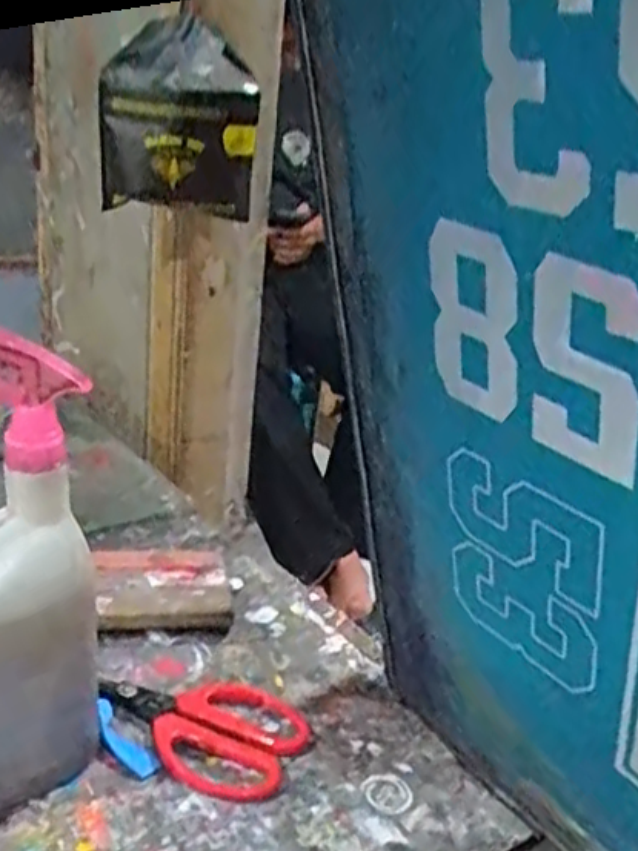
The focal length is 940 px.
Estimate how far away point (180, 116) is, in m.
0.819
